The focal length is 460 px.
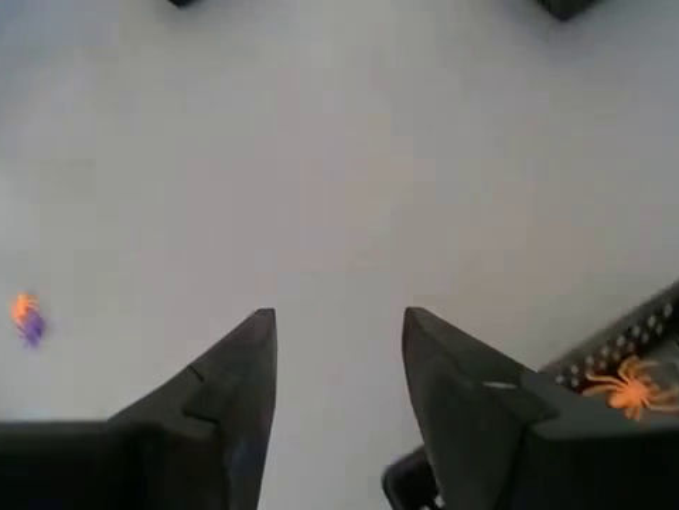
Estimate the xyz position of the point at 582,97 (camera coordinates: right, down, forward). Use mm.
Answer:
(136, -89, 271)

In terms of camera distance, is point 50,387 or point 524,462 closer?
point 524,462

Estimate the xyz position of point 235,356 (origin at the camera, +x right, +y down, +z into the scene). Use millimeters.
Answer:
(-17, 17, 75)

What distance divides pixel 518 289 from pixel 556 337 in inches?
1.17

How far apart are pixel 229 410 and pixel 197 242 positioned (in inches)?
11.53

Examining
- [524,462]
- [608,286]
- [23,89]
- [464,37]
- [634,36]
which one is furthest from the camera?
[23,89]

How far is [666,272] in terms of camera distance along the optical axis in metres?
0.229

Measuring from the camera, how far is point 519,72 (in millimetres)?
289

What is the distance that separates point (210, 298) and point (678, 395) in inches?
10.30

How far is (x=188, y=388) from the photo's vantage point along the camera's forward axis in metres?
0.063

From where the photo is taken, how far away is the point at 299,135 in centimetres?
33.5

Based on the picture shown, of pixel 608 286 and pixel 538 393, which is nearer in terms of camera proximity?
pixel 538 393

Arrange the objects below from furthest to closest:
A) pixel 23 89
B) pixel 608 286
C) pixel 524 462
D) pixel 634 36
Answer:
pixel 23 89, pixel 634 36, pixel 608 286, pixel 524 462

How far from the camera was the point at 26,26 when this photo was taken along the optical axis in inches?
20.42

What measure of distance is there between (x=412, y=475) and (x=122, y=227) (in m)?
0.295

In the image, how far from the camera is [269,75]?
1.189ft

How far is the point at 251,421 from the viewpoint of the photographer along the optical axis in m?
0.070

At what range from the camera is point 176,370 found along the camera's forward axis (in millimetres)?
307

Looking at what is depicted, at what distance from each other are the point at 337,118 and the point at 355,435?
21.0cm

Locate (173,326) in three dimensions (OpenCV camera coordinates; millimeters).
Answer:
(-120, 51, 320)

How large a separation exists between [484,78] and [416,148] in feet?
0.196

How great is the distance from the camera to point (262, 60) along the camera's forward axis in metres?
0.370
